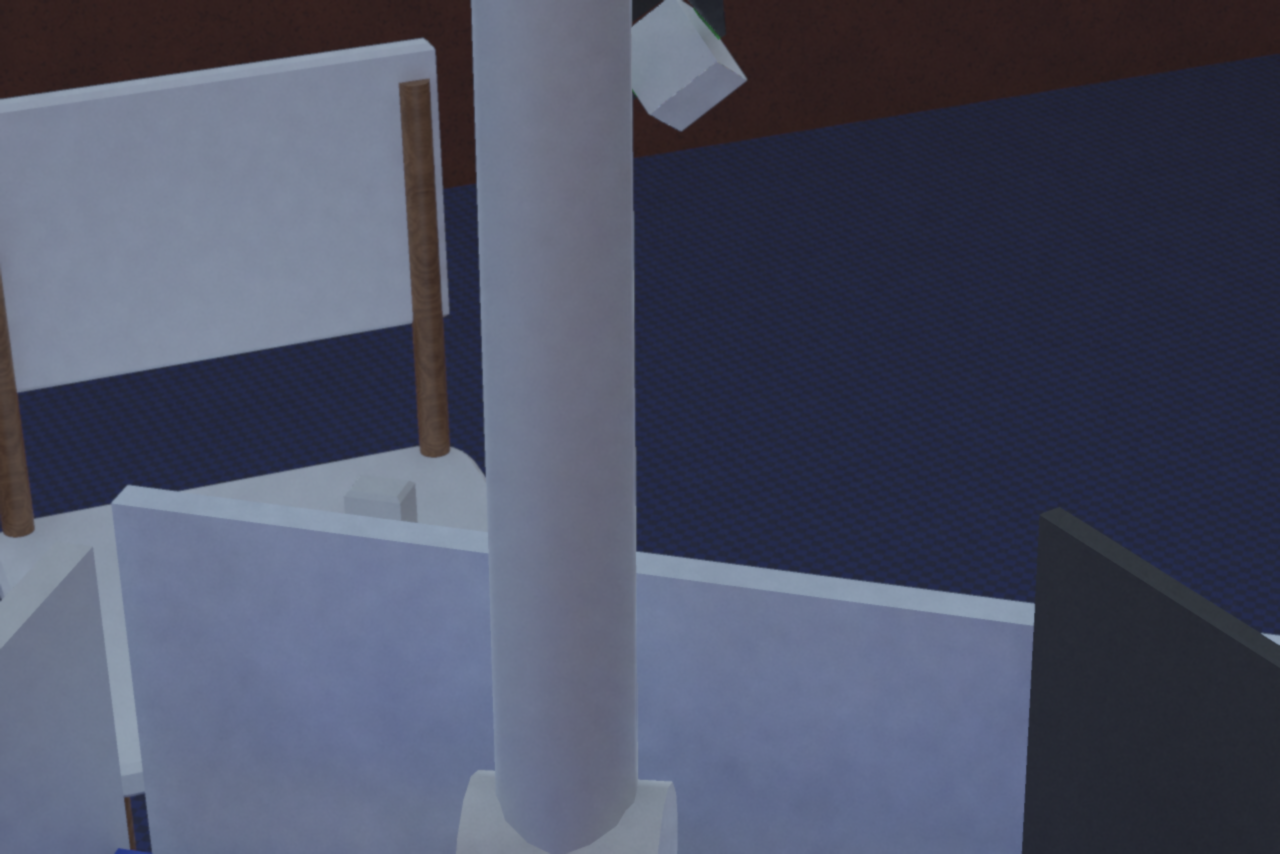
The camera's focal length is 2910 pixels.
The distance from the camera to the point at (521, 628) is 1.2 metres.
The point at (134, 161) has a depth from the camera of 2.4 metres.
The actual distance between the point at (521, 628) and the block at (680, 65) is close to 0.4 metres.
